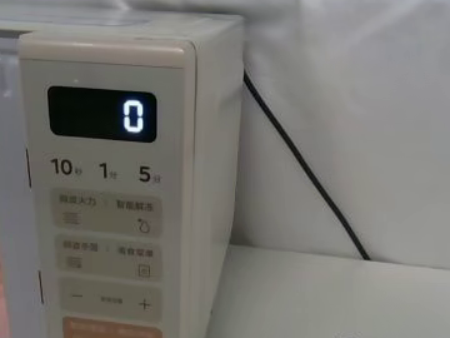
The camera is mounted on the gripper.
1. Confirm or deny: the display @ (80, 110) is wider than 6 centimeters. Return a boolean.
False
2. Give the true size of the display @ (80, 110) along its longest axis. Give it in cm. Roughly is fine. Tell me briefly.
Maybe 5 centimeters.
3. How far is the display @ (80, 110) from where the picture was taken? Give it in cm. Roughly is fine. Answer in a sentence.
The camera is 23 centimeters from the display @ (80, 110).
